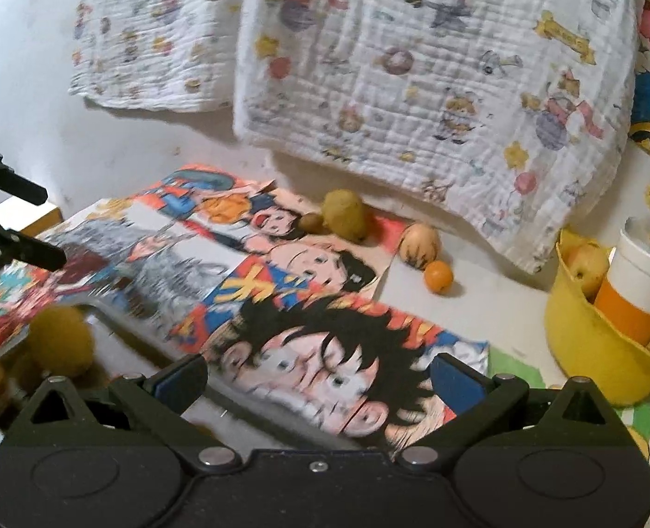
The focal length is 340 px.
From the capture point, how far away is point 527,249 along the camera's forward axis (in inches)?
13.88

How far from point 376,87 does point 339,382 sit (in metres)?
0.308

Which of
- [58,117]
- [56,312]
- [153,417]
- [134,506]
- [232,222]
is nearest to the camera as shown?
[134,506]

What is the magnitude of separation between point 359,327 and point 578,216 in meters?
0.278

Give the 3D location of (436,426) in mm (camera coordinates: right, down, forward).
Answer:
(83, 119, 227)

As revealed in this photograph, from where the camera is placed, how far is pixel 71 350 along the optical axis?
0.197 m

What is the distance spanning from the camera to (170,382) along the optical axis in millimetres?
89

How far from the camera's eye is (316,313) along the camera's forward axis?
0.315 meters

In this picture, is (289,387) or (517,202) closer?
(289,387)

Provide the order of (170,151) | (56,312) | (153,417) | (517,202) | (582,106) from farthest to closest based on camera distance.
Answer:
1. (170,151)
2. (517,202)
3. (582,106)
4. (56,312)
5. (153,417)

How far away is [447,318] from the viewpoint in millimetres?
339

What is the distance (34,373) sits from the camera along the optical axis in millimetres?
188

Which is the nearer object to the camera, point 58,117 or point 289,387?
point 289,387

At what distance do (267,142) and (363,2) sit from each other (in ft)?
0.669

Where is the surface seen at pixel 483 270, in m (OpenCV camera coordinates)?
(0.204, 0.007, 0.416)

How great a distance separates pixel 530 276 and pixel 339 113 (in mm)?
316

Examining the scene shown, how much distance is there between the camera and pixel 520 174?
318mm

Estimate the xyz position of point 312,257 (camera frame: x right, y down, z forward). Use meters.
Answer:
(-0.014, -0.008, 0.394)

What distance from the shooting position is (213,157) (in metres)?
0.525

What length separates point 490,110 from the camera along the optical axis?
31.1cm

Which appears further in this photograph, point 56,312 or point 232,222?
point 232,222

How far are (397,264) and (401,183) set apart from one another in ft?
0.315

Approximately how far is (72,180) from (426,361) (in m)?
0.971
